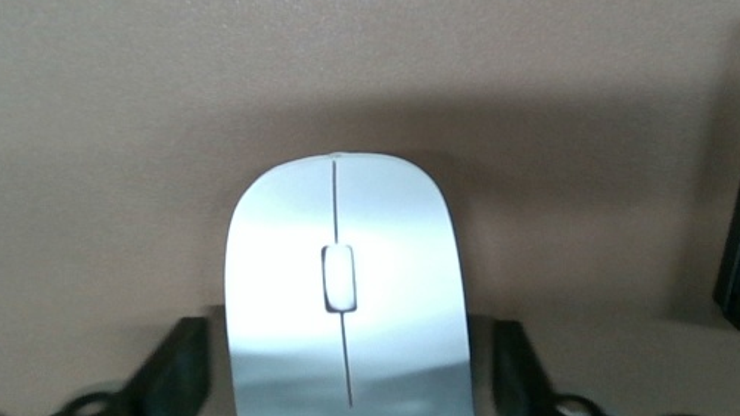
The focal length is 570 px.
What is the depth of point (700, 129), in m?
0.14
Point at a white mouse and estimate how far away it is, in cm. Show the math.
Location: (347, 316)
Edges: (228, 326), (463, 308)
Apparent size = √((463 − 228)² + (326 − 308)²) = 236 px
Actual size ≈ 5.6 cm
Distance from the camera = focal length × actual size ÷ apparent size = 570 × 5.6 ÷ 236 = 13.5 cm
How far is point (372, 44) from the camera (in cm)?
14.6
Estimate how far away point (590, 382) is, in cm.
15.6
